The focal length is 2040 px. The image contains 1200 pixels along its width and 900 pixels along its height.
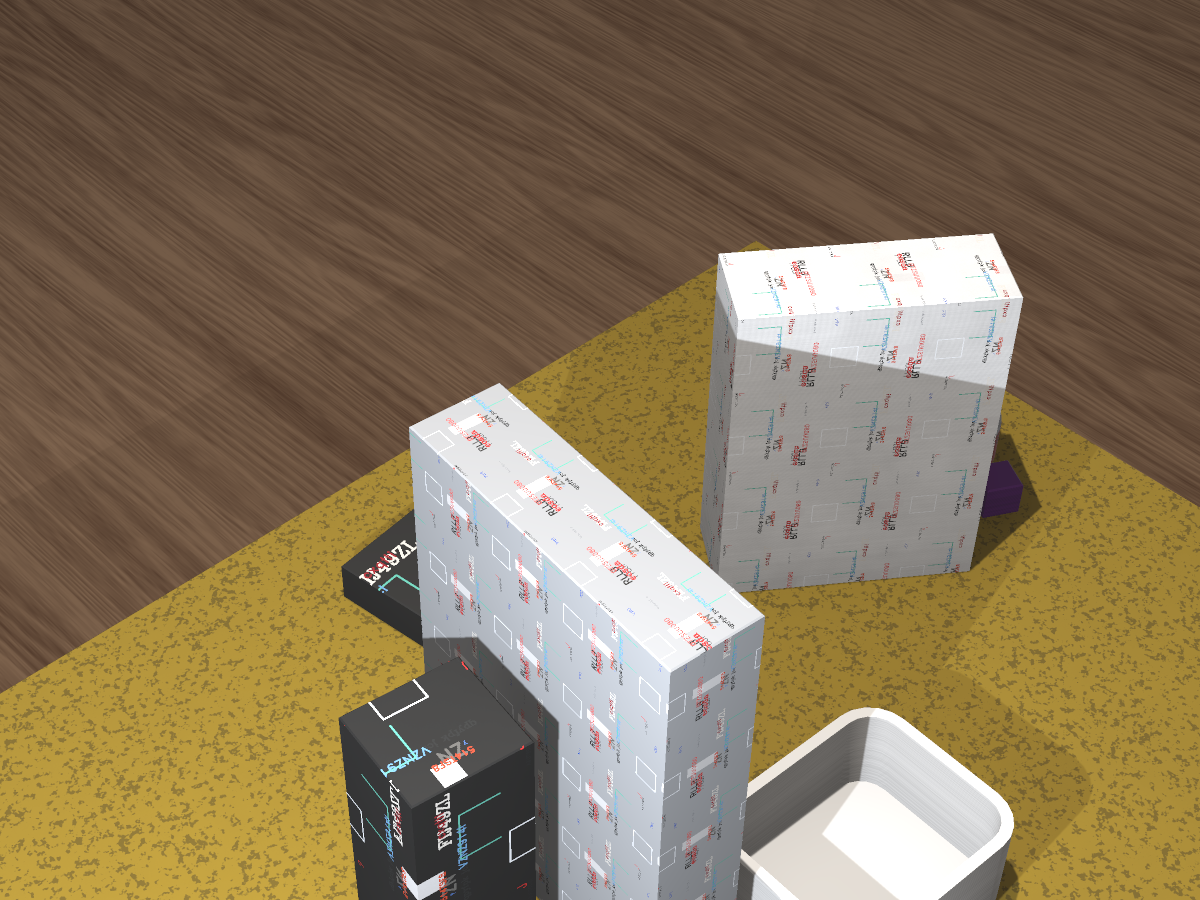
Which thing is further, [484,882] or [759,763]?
[759,763]

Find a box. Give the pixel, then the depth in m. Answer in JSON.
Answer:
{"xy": [590, 653], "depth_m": 0.931}

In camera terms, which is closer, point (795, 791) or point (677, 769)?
point (677, 769)

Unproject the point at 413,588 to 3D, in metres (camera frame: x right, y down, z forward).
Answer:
(-0.114, 0.084, 1.247)

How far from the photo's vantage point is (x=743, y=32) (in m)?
3.391

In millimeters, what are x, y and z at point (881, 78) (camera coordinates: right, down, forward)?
(453, -598, 3293)

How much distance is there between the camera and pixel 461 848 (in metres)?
0.976

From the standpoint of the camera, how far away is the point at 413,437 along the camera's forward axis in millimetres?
989

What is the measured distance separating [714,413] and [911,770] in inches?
9.70

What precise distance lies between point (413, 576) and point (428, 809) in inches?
12.91

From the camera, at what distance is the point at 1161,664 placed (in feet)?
4.095

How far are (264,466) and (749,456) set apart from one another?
4.869 ft

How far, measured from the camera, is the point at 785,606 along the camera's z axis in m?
1.279

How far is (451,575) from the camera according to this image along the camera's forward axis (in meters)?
1.023

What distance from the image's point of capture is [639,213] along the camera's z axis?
3.012 m

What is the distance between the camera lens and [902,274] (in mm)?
1166

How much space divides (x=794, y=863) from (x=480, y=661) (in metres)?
0.227

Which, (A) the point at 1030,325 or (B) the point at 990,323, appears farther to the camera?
(A) the point at 1030,325
